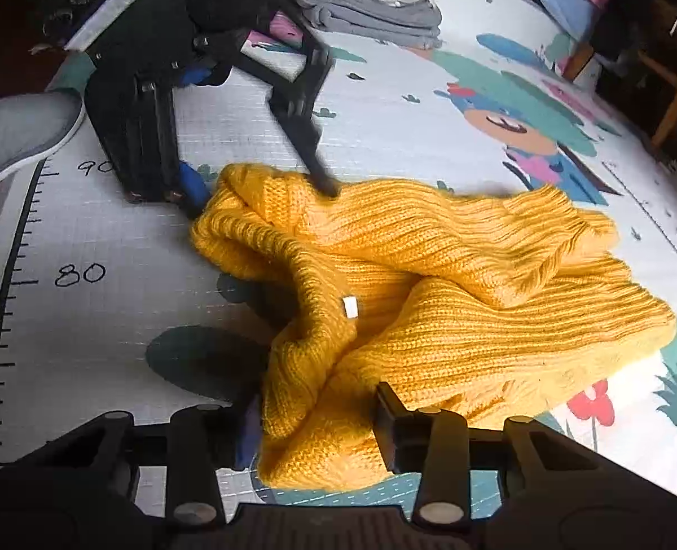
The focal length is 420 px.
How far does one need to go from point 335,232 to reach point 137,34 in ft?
0.451

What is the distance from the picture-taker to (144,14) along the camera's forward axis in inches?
6.02

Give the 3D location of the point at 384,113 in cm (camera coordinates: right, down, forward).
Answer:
(5.0, -17.4, 42.7)

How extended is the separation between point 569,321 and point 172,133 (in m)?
0.241

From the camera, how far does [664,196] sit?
633 millimetres

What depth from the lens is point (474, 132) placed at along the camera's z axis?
0.466 meters

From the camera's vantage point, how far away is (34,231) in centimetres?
19.7

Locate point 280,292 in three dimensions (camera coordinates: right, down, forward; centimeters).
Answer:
(-3.0, 0.9, 21.3)

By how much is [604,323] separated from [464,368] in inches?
5.80

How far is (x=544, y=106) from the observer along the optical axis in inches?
27.04

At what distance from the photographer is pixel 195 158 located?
286mm

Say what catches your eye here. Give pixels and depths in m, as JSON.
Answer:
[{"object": "big play mat", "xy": [437, 98], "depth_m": 0.508}]

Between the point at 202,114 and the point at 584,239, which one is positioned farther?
the point at 202,114

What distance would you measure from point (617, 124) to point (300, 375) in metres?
1.155

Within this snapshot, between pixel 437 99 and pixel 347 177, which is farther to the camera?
pixel 437 99

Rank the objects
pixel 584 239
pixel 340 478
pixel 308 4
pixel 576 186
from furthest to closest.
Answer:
pixel 308 4 → pixel 576 186 → pixel 584 239 → pixel 340 478

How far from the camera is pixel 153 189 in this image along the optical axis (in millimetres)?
195

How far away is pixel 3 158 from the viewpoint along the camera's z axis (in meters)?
0.215
